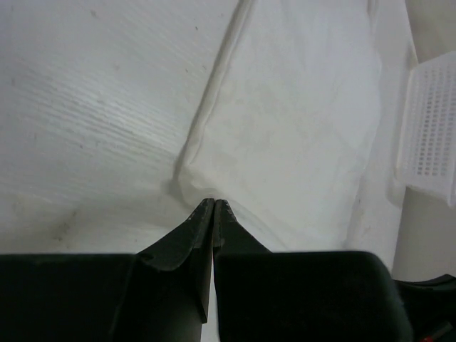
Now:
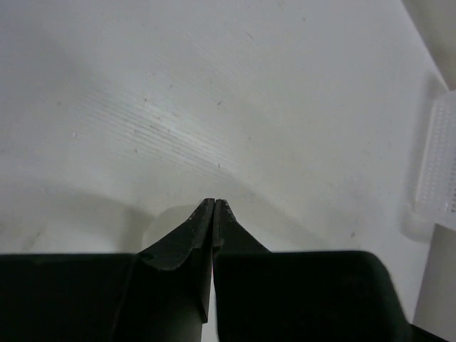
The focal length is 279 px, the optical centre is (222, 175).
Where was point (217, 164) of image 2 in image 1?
[265, 124]
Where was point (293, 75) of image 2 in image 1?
[323, 27]
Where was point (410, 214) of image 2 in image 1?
[393, 181]
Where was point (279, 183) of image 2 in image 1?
[313, 148]
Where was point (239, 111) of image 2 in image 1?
[283, 62]
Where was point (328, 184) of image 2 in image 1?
[345, 151]
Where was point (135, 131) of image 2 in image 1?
[186, 74]
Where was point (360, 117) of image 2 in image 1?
[367, 81]
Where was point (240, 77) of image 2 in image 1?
[283, 20]
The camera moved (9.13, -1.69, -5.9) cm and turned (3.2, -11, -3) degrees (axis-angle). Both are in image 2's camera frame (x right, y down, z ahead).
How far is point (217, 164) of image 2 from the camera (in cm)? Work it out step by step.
Same point in image 1: (265, 124)
Lens distortion: small
Corrected for the turn = (265, 124) rotated by (-3.2, 11, 3) degrees = (324, 142)
Shift in x = 324 − 217 = 107 px
Pixels from centre = 324 − 222 = 102 px
Depth = (focal length × move right − pixels from centre × move ahead) / shift = (279 × 9.13 − 102 × (-5.9)) / 107 = (2547.27 − (-601.8)) / 107 = 3149.07 / 107 = 29.4 cm
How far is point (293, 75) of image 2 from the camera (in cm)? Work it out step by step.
Same point in image 1: (323, 27)
Lens distortion: small
Corrected for the turn = (323, 27) rotated by (-3.2, 11, 3) degrees = (393, 41)
Shift in x = 393 − 293 = 100 px
Pixels from centre = 393 − 222 = 171 px
Depth = (focal length × move right − pixels from centre × move ahead) / shift = (279 × 9.13 − 171 × (-5.9)) / 100 = (2547.27 − (-1008.9)) / 100 = 3556.17 / 100 = 35.6 cm
